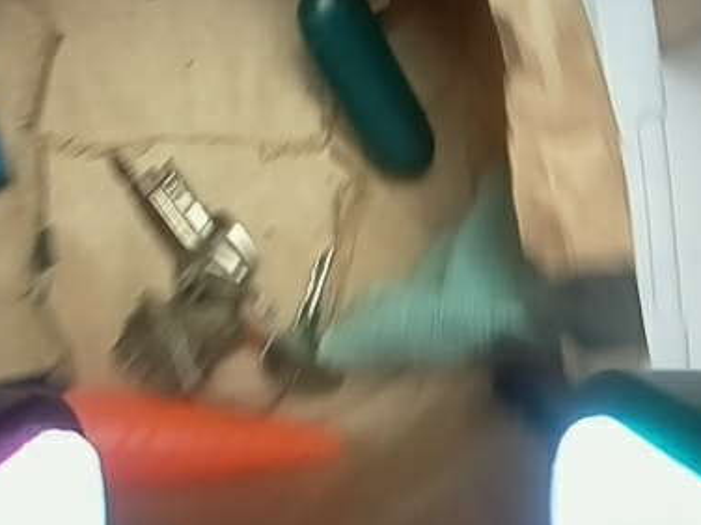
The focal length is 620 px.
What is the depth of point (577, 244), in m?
0.122
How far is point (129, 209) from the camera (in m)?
0.213
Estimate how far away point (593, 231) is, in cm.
12.3
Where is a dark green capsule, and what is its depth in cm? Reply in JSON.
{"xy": [368, 75], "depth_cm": 20.5}
